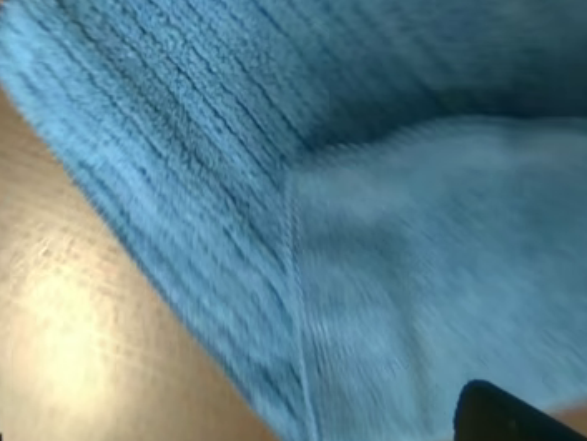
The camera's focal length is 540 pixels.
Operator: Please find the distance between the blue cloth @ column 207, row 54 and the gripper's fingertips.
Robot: 11 centimetres.
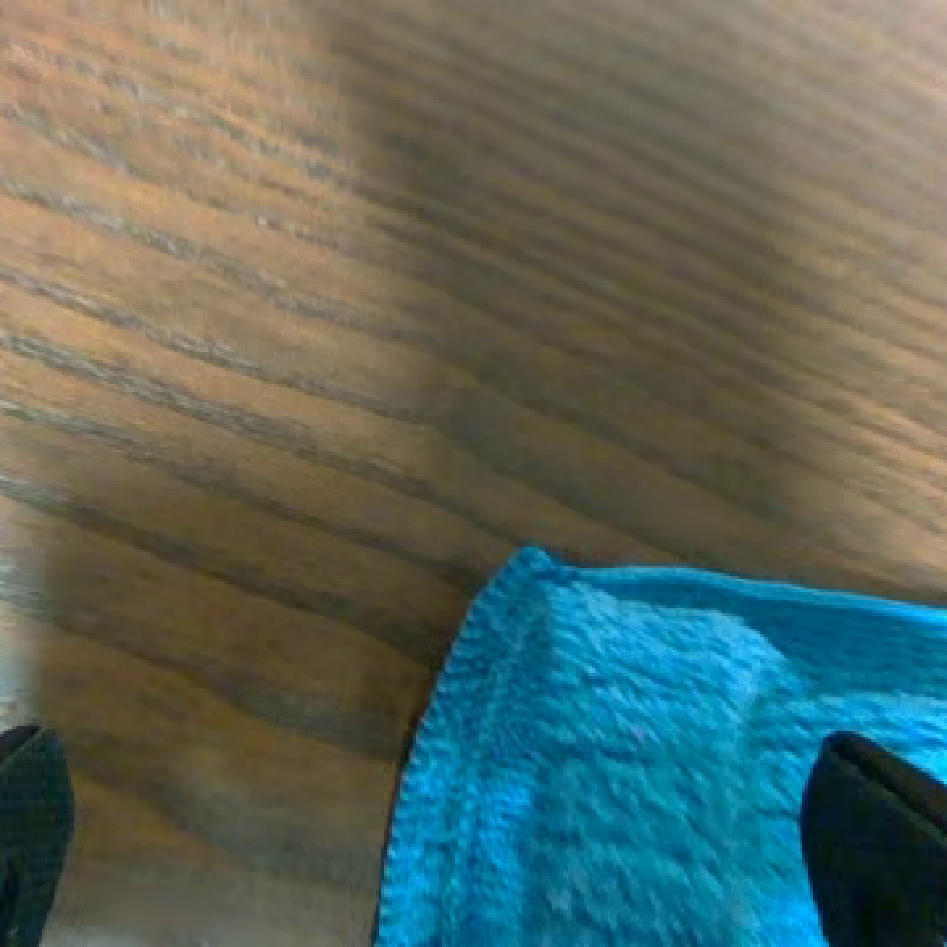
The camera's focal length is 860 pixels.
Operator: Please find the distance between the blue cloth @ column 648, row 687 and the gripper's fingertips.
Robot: 5 centimetres.
